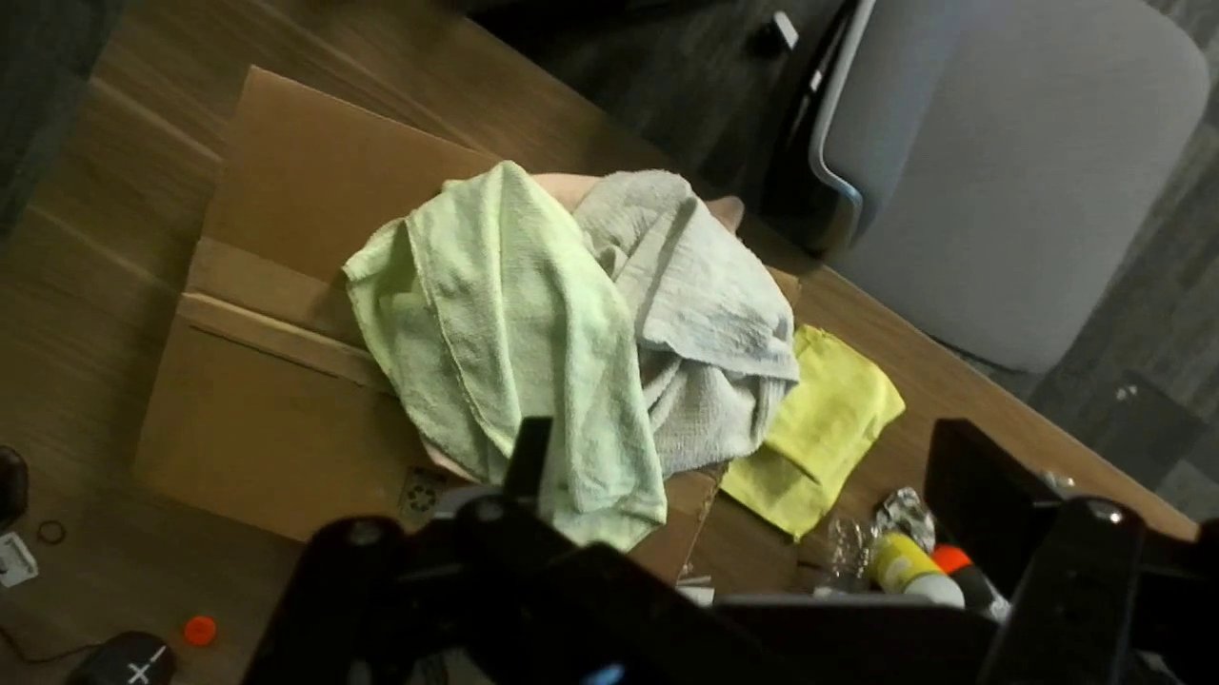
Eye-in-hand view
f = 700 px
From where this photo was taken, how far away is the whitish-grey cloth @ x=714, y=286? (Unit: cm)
49.0

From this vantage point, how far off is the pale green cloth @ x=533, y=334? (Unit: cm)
48.2

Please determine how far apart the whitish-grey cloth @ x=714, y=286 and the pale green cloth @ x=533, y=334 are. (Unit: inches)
5.1

